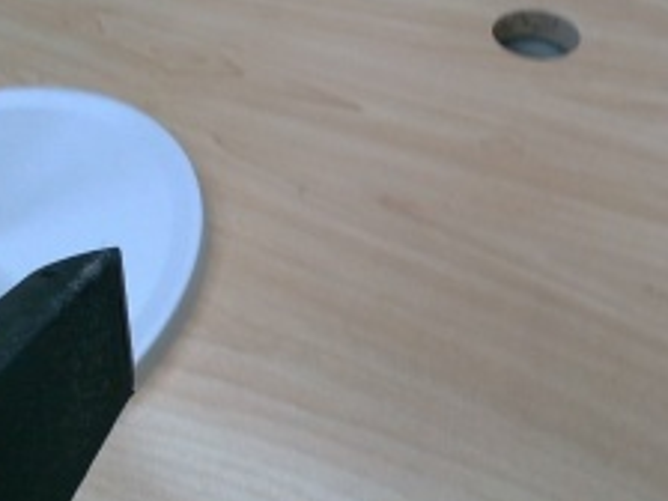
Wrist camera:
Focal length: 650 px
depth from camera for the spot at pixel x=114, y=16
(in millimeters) 395 mm
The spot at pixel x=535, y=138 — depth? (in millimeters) 313 mm
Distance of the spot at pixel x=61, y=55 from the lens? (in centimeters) 37.2 cm
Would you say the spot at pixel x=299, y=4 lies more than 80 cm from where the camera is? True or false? false
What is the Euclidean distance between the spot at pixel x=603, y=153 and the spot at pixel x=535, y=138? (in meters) 0.033 m
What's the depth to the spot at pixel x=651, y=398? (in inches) 8.9 in
